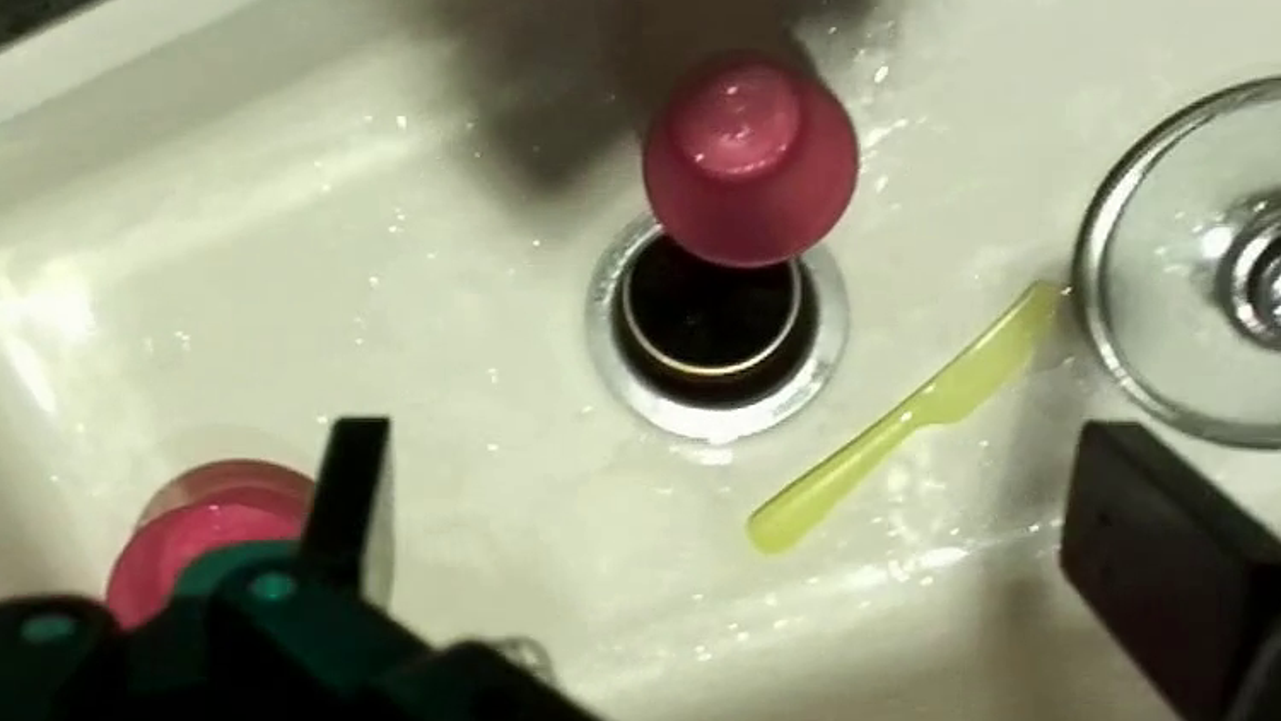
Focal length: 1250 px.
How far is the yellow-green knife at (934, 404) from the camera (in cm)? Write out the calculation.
Real size ≈ 16.9 cm
Endpoints: (758, 549), (1063, 299)
Size in pixels = √((1063 - 758)² + (549 - 299)²) = 394 px
Depth = focal length × real size / size in pixels = 1250 × 16.9 / 394 = 53.6 cm
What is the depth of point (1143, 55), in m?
0.487
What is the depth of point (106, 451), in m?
0.604
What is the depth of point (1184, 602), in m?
0.133
